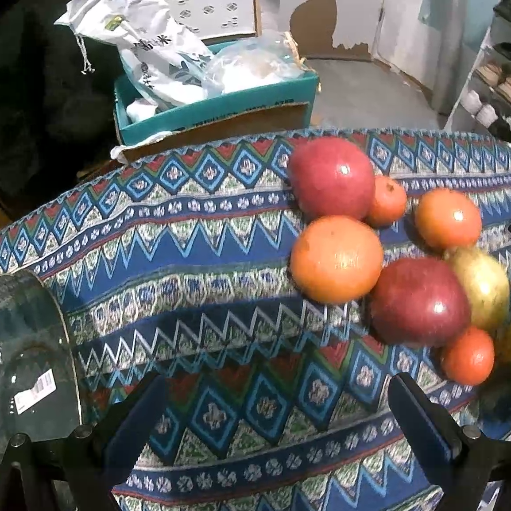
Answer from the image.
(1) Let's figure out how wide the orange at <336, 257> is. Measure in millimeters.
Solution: 62
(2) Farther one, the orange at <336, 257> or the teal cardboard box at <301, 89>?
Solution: teal cardboard box
